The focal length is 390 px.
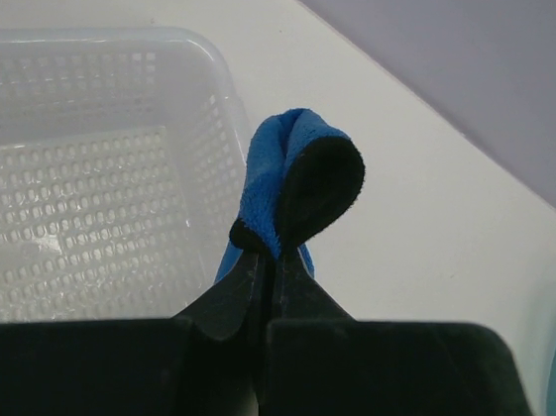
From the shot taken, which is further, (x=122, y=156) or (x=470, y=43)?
(x=470, y=43)

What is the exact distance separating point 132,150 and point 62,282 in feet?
0.433

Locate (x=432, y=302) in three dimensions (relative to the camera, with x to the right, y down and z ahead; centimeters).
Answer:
(19.4, 11.8, 47.8)

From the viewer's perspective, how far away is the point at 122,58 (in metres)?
0.294

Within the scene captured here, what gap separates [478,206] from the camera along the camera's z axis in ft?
1.759

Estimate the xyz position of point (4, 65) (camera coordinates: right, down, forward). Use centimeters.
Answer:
(-18.4, -9.6, 26.5)

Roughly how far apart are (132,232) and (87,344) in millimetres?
346

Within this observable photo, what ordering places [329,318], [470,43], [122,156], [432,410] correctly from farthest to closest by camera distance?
[470,43]
[122,156]
[329,318]
[432,410]

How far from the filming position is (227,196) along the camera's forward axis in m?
0.323

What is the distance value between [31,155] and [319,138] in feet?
1.037

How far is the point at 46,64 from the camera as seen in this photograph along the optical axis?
275 mm

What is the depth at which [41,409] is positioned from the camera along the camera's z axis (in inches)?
1.19

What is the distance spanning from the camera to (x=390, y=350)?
0.032m

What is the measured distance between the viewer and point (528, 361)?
0.526m

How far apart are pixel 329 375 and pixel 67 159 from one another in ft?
1.228

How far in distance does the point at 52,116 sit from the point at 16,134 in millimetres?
35

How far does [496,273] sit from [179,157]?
17.68 inches

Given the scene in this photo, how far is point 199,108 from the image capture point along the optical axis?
328 mm

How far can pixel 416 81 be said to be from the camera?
50.4 cm

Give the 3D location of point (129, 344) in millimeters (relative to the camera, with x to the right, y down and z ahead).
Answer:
(-13, 12, 33)

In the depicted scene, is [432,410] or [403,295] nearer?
[432,410]

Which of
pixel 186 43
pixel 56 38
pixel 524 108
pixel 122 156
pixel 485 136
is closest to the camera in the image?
pixel 56 38

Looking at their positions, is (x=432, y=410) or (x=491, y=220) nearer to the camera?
(x=432, y=410)
